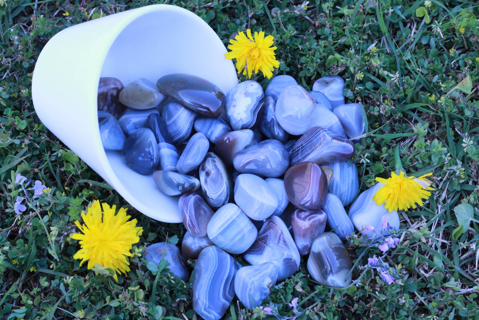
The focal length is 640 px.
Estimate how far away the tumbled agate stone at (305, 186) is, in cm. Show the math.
Endpoints: (305, 161), (305, 210)
Real span ≈ 2.4 cm
Apparent span = 210 − 161 = 49 px
Distance from the camera = focal length × real span / apparent span = 640 × 2.4 / 49 = 31.3 cm
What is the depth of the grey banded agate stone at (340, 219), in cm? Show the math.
Endpoints: (327, 193), (350, 236)
Real span ≈ 2.4 cm
Apparent span = √((350 − 327)² + (236 − 193)²) = 49 px
Distance from the camera = focal length × real span / apparent span = 640 × 2.4 / 49 = 31.3 cm
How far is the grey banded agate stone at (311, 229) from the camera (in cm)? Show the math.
Endpoints: (301, 209), (301, 255)
Real span ≈ 2.3 cm
Apparent span = 255 − 209 = 46 px
Distance from the camera = focal length × real span / apparent span = 640 × 2.3 / 46 = 32.0 cm
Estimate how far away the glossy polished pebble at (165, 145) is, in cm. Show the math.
Endpoints: (156, 113), (171, 171)
Real span ≈ 3.1 cm
Apparent span = √((171 − 156)² + (171 − 113)²) = 60 px
Distance from the camera = focal length × real span / apparent span = 640 × 3.1 / 60 = 33.1 cm
